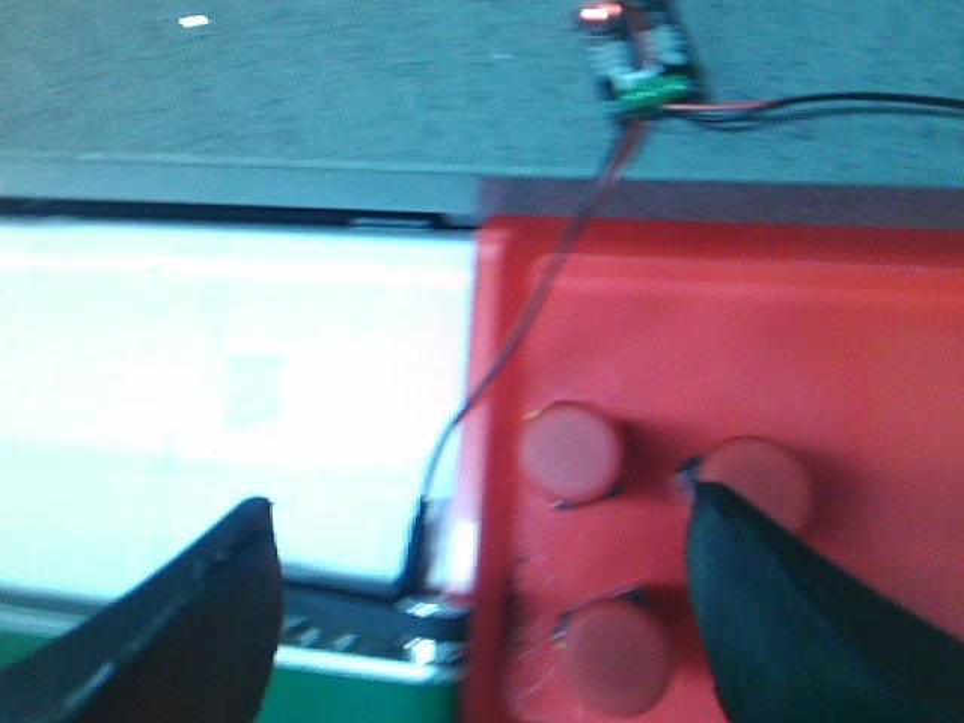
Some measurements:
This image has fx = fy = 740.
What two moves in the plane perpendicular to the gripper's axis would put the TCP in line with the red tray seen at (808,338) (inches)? Right by 5.6 in, then down by 1.7 in.
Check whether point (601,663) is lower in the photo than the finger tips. Yes.
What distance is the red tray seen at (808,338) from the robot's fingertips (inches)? Approximately 10.4 in.
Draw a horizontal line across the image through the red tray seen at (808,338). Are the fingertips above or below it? Below.
